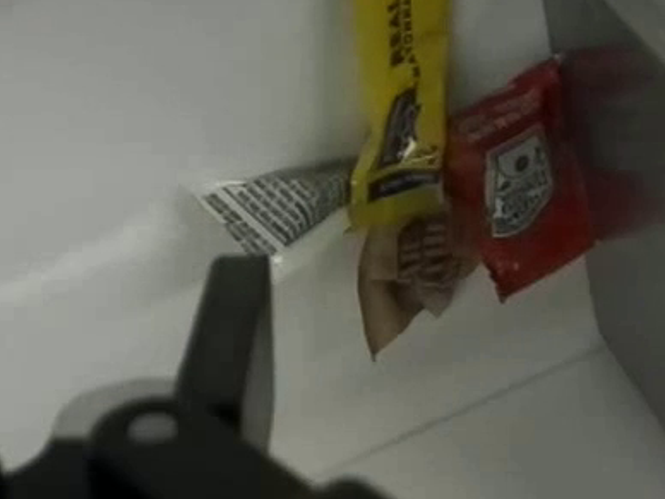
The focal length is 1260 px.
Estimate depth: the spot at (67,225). 30 centimeters.
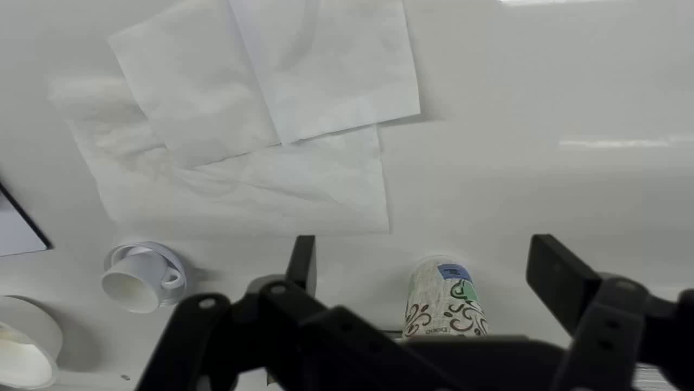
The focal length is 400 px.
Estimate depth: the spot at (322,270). 43 centimeters.
